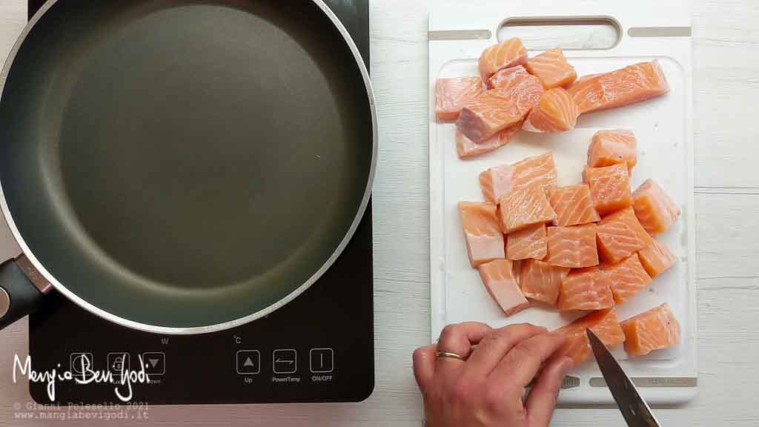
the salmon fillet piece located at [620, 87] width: 28 mm
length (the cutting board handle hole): 104 mm
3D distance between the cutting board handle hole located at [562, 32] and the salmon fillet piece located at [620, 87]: 70 mm
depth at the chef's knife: 659 mm
